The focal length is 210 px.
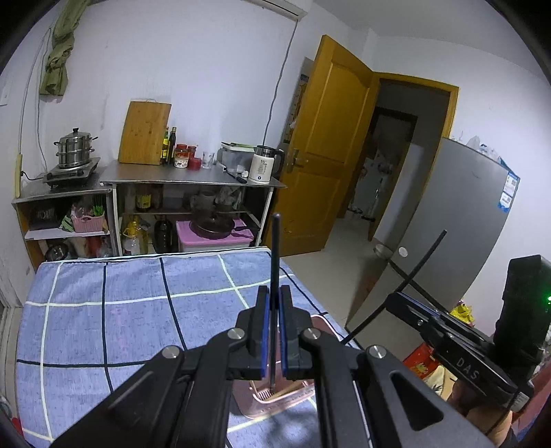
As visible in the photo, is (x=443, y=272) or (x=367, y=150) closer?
(x=443, y=272)

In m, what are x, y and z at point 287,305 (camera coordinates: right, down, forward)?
(0.007, 0.034, 0.102)

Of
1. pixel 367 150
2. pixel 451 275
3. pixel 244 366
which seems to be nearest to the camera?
pixel 244 366

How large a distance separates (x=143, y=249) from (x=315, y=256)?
5.278 feet

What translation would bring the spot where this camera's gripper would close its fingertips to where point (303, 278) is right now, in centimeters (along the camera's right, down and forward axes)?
(26.4, 31.8, 164.8)

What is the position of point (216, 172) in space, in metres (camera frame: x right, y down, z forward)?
(-0.383, -0.438, 1.364)

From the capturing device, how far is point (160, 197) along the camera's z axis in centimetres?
134.3

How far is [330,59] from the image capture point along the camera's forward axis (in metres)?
1.106

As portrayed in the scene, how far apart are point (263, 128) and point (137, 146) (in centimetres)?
99.2

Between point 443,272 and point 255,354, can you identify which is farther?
point 443,272

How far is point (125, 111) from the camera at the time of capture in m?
0.983

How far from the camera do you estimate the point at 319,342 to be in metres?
0.073

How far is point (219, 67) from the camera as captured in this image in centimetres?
113.5

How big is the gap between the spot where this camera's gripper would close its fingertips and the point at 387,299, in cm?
10.6

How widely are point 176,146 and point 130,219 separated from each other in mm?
628

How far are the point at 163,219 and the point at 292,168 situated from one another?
41.32 inches

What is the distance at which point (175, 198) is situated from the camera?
1397mm

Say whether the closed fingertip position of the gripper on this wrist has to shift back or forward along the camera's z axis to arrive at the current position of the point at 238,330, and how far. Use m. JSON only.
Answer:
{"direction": "back", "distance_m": 0.050}

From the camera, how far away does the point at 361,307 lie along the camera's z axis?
1.259m

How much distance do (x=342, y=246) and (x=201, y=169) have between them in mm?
1869

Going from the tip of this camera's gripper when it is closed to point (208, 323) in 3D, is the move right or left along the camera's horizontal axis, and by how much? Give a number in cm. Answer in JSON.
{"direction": "left", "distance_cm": 13.2}

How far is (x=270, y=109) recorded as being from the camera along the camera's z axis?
4.990 feet

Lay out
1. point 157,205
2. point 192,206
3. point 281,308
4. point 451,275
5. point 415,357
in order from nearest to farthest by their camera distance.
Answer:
1. point 281,308
2. point 451,275
3. point 415,357
4. point 157,205
5. point 192,206

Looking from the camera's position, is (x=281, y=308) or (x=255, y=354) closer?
(x=255, y=354)

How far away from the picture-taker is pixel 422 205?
0.905 metres

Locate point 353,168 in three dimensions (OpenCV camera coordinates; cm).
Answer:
(78.5, -66.3, 187.4)

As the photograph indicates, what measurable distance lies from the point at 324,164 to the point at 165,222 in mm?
1346
